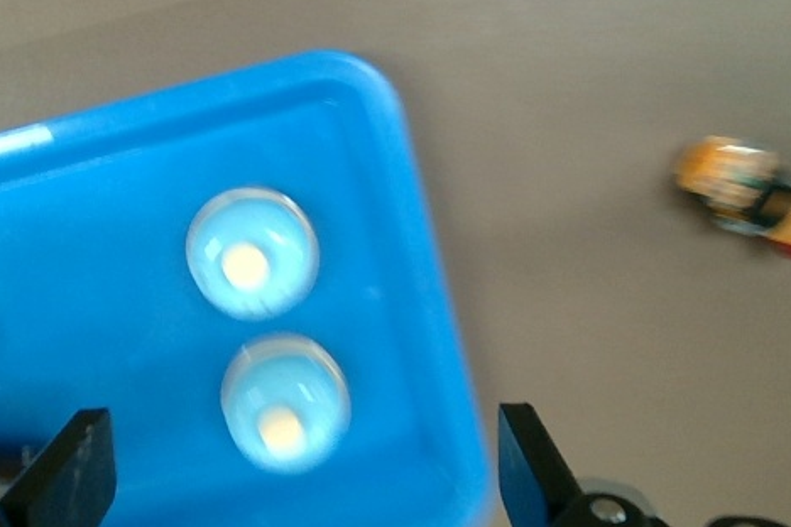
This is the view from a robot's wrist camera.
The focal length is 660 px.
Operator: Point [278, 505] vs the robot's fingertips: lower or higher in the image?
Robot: Point [278, 505] is lower in the image.
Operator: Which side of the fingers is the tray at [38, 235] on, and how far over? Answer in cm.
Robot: Around 14.6 cm to the left.
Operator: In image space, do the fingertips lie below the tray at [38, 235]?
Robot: Yes.
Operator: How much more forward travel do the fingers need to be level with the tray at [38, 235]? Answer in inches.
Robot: That'd be 6.8 in.
